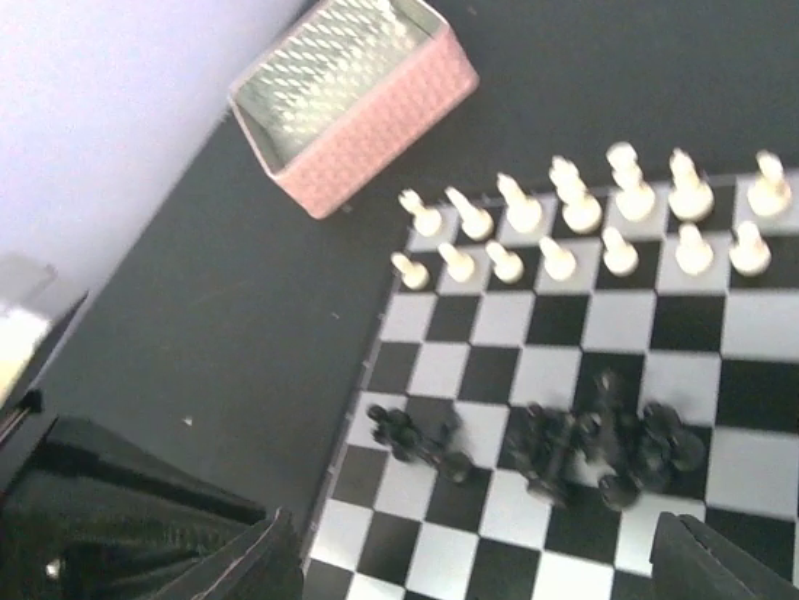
How far ahead of your fingertips is the glossy checked board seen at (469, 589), counting only the way the gripper faces, in meters? Just the number. -> 0.110
Does pointing the jaws straight at the glossy checked board require an upward or a downward shift in the gripper camera image? -> down
